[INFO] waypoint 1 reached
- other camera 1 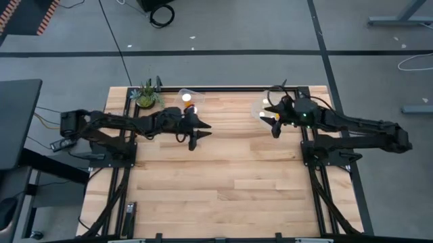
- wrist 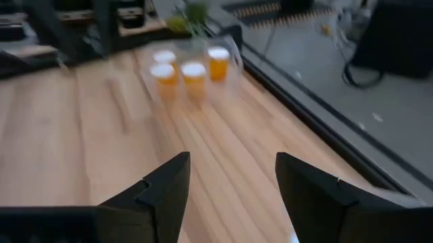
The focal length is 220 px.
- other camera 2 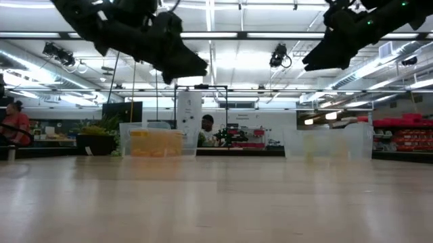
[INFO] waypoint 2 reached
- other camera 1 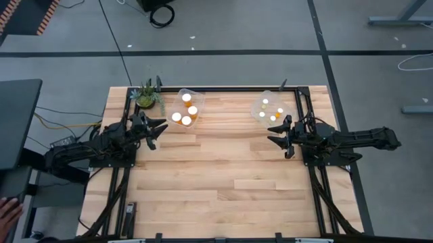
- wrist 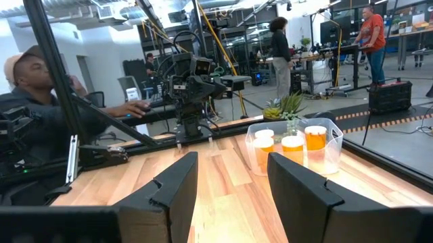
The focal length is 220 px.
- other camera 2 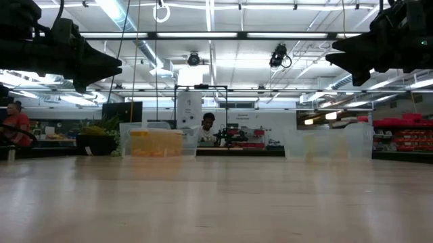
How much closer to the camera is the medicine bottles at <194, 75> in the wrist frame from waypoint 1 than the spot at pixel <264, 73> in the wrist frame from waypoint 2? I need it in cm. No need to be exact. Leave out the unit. 450
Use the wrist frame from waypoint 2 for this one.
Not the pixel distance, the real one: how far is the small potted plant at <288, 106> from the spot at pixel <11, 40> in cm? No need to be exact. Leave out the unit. 505
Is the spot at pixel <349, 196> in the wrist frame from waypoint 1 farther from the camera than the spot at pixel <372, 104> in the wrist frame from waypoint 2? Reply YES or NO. NO
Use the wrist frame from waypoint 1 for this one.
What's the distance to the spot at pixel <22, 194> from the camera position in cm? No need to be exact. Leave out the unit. 33
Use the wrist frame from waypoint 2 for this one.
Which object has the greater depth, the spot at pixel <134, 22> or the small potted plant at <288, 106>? spot at pixel <134, 22>
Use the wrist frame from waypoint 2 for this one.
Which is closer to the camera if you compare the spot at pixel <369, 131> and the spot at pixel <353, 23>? spot at pixel <369, 131>
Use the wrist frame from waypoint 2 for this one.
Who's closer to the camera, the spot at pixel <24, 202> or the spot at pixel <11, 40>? spot at pixel <24, 202>
